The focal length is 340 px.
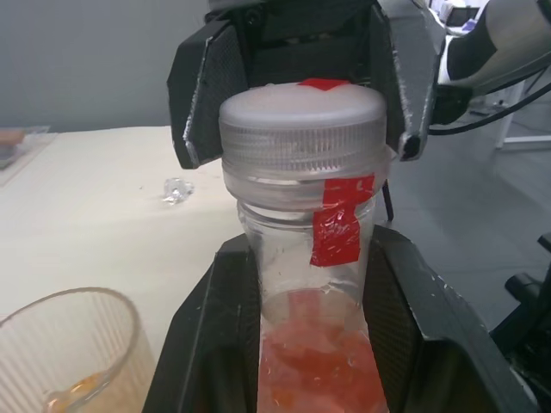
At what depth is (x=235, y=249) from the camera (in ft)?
0.253

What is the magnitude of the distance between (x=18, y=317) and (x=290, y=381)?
0.444 ft

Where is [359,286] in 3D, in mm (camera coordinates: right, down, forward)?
(20, 19, 82)

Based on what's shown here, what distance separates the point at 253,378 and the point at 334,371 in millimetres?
35

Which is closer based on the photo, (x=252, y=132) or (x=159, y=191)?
(x=252, y=132)

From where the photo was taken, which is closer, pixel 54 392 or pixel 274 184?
pixel 274 184

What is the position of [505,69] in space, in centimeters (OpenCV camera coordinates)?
(15.9, -9.4, 23.1)

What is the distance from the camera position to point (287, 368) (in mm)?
94

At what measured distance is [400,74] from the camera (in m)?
0.067

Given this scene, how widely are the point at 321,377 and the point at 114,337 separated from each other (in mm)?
130

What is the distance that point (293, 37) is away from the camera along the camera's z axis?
0.356ft

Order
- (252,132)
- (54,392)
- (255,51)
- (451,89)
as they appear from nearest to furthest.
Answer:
(252,132), (255,51), (54,392), (451,89)

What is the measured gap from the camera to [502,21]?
21.7 cm

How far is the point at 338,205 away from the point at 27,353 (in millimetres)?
170

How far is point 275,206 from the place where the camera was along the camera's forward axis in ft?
0.224

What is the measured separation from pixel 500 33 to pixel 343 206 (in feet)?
0.763

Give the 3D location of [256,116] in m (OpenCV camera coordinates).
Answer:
(-0.004, -0.017, 0.063)

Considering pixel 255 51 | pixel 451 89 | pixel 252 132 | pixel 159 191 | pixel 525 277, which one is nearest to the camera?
pixel 252 132

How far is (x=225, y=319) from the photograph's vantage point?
0.200 feet

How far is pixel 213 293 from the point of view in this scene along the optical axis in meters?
0.066

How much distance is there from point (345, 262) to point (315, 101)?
0.034m

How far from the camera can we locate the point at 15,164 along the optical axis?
0.492 meters

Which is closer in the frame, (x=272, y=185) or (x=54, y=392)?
(x=272, y=185)
